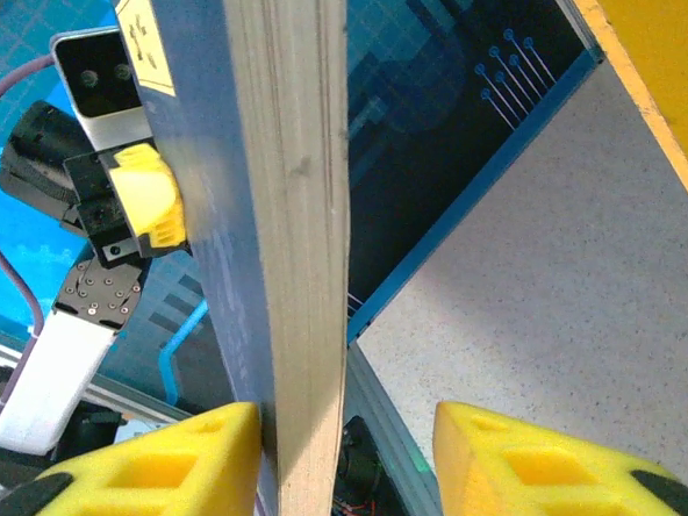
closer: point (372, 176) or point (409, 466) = point (409, 466)
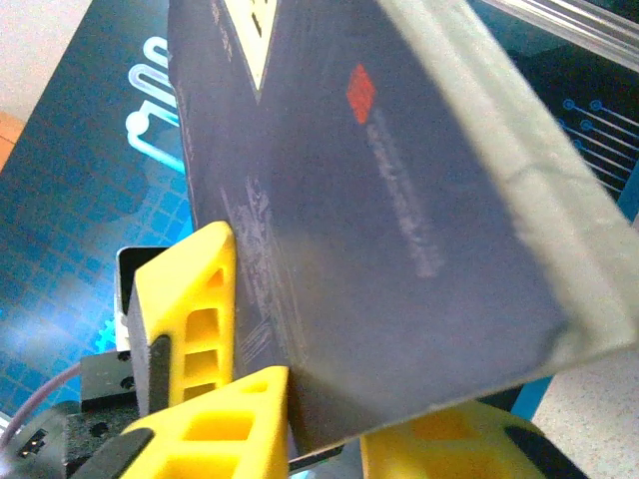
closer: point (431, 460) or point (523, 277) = point (523, 277)
